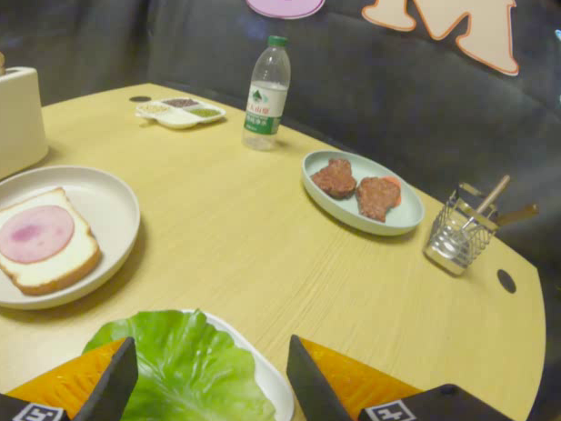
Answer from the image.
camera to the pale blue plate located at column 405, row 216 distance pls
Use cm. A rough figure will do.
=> Roughly 43 cm from the viewpoint.
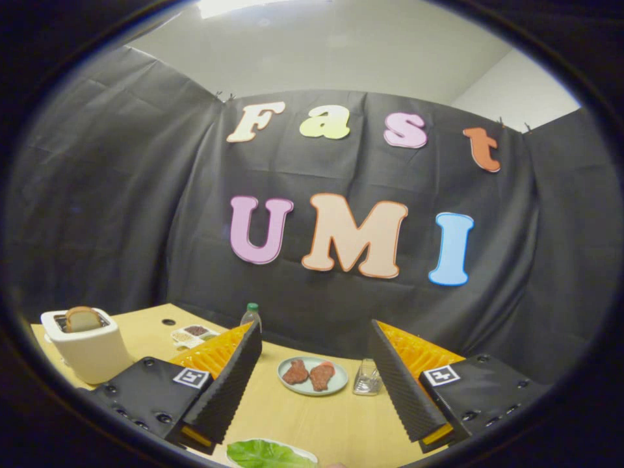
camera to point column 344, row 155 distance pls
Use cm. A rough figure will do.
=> Roughly 79 cm from the viewpoint.
